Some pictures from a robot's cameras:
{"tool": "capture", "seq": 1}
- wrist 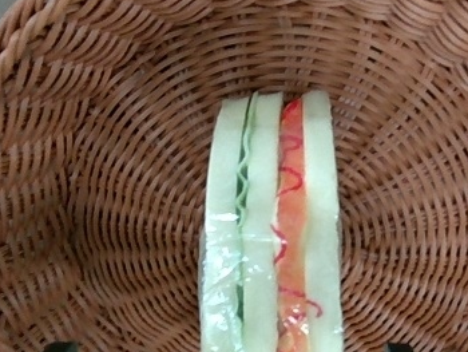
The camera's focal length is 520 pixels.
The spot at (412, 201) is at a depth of 24 centimeters.
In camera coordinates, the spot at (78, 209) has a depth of 27 centimeters.
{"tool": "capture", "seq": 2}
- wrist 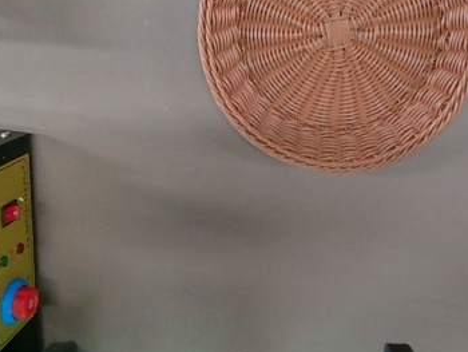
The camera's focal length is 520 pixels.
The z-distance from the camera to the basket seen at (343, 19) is 56 centimeters.
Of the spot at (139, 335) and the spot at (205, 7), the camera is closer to the spot at (205, 7).
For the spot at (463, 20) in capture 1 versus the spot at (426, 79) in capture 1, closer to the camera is the spot at (463, 20) in capture 1.
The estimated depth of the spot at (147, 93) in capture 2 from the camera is 63 centimeters.
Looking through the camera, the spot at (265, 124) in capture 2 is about 58 centimeters away.
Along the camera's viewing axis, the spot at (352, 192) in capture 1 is 24 centimeters out.
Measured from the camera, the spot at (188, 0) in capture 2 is 59 centimeters away.
